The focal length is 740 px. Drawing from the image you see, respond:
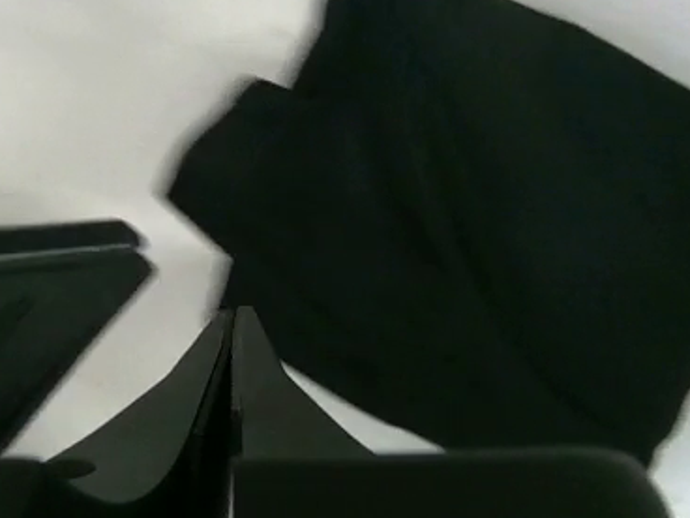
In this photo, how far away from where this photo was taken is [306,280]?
33.7 cm

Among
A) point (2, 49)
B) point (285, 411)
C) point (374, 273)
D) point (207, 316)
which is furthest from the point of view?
point (2, 49)

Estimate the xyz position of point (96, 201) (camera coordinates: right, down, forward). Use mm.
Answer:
(-141, -32, 404)

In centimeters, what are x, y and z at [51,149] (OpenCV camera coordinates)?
(-17.4, -6.5, 41.9)

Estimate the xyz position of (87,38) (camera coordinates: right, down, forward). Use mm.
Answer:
(-147, -125, 402)

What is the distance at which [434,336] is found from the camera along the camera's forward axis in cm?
30.9

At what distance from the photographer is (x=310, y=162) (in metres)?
0.336

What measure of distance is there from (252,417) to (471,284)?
22.0 cm

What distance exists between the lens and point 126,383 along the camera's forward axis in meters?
0.402

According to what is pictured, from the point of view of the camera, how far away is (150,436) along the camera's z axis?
0.085m

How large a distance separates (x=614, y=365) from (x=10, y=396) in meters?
0.206

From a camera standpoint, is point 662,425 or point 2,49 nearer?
point 662,425

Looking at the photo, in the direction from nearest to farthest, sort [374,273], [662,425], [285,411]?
[285,411] < [662,425] < [374,273]

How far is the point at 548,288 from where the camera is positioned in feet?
0.953

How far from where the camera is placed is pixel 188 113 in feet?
1.218

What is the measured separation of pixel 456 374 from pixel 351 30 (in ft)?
0.503

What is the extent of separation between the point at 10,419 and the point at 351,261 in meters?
0.164

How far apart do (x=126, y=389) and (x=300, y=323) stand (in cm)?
12.7

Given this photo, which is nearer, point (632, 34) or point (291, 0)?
point (632, 34)

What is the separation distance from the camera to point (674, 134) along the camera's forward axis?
0.884ft

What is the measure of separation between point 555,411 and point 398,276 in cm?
8.0

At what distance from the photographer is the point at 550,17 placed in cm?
28.3

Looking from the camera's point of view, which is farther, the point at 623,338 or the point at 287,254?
the point at 287,254
